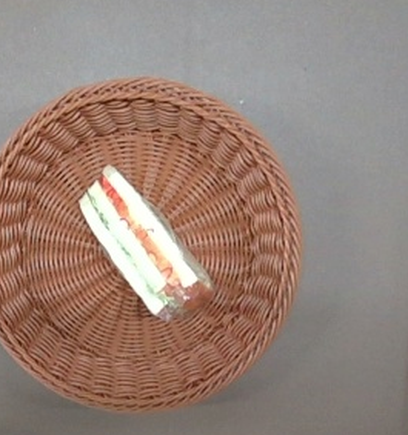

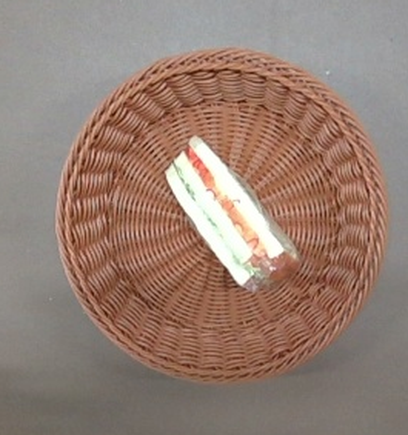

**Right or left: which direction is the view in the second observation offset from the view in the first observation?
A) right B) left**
B)

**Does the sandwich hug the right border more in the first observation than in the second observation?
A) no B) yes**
A)

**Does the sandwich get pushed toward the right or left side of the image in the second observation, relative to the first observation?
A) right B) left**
A)

